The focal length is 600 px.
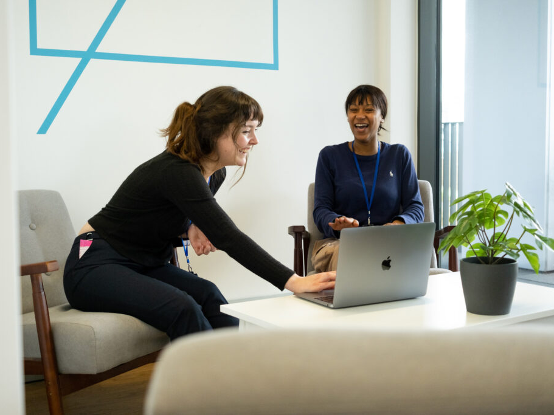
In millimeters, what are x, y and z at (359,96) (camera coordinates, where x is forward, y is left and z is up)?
(3057, -420, 566)

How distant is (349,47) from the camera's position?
401 cm

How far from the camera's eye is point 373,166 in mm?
3042

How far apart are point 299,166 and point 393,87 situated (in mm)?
893

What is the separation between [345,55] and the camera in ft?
13.1

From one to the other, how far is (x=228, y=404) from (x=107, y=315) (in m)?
1.79

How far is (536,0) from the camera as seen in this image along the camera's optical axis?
3.25 meters

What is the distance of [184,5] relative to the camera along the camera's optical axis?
338 cm

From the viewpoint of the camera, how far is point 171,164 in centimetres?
212

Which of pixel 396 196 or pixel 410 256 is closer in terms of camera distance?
pixel 410 256

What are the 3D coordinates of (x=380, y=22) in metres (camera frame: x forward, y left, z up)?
(4.13, -0.72, 1.28)

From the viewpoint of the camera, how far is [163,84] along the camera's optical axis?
3335 millimetres

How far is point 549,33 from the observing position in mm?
3171

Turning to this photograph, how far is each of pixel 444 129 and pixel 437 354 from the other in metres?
3.79

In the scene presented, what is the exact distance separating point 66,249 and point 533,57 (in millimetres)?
2612

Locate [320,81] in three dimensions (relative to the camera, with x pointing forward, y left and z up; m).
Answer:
(3.90, -0.29, 0.82)

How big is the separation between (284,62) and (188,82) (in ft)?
2.22

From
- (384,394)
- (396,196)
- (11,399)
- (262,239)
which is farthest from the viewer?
(262,239)

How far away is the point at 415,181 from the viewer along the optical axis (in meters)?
3.04

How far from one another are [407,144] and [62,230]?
2.45 metres

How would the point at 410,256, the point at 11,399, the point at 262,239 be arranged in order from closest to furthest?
the point at 11,399 → the point at 410,256 → the point at 262,239

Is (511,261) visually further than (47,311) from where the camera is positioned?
No
